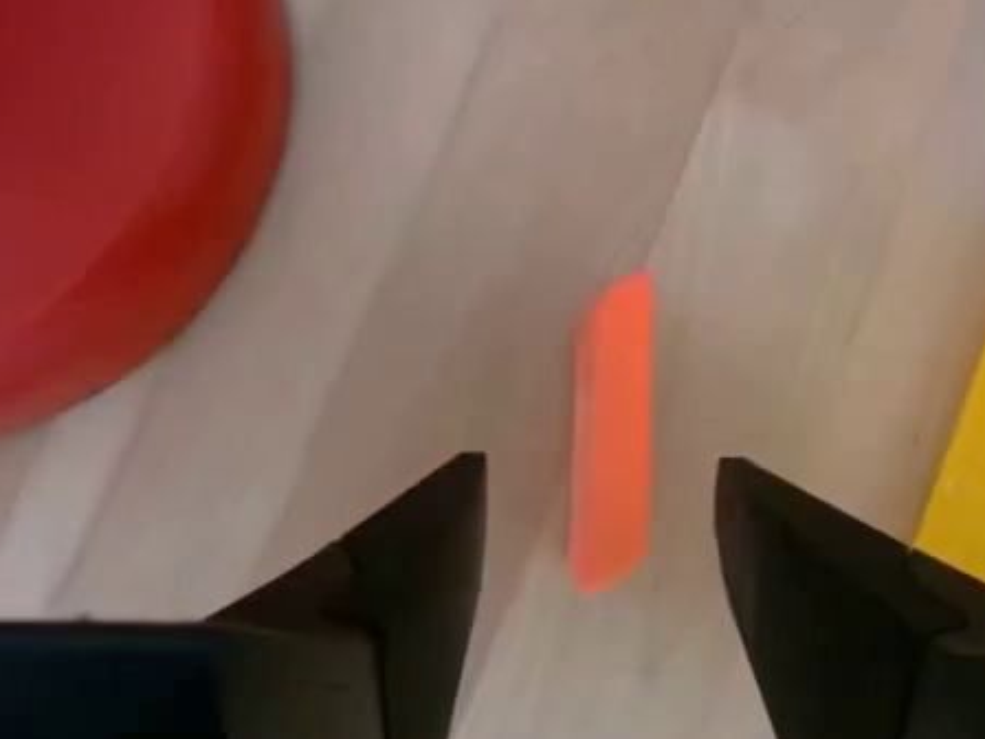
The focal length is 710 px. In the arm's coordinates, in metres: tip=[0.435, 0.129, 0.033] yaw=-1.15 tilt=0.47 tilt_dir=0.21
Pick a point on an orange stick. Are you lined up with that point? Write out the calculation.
Orange stick: pixel (612, 429)
Going straight down, the gripper lands at: (567, 475)
Gap right in the image ≈ 0.009 m
Gap up in the image ≈ 0.009 m
Image right, in the arm's axes = (cos(yaw), sin(yaw)) = (cos(-1.15), sin(-1.15)) = (0.408, -0.913)
Image up, in the arm's axes = (-sin(yaw), cos(yaw)) = (0.913, 0.408)
Move = gap right × image right + gap up × image up = 0.009 × (0.408, -0.913) + 0.009 × (0.913, 0.408) = (0.012, -0.005) m
New position = tip + move = (0.435, 0.129) + (0.012, -0.005) = (0.447, 0.124) m
Length of the move = √(0.012² + (-0.005)²) = 0.013 m
Lined up (within 0.02 m)? 0.013 < 0.02, so yes
